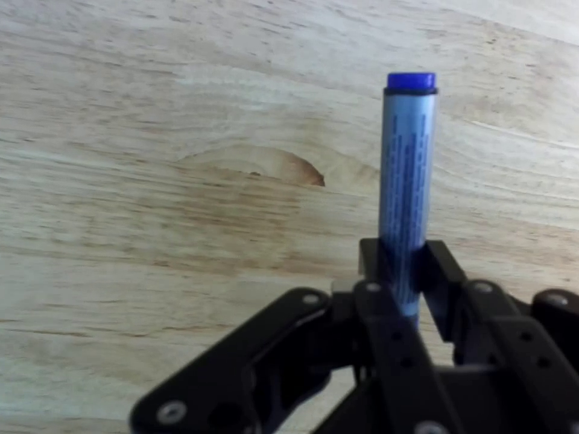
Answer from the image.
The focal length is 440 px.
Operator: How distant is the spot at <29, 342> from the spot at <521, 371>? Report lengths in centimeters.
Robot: ~24.7 centimeters
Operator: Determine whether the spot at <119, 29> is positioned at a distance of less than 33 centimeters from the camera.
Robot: yes
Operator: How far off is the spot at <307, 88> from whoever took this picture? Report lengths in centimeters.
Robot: ~22.7 centimeters
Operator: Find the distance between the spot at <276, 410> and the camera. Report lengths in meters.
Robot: ~0.107 meters
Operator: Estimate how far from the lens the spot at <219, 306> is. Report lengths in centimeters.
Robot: ~25.2 centimeters
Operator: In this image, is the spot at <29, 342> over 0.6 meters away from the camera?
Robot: no
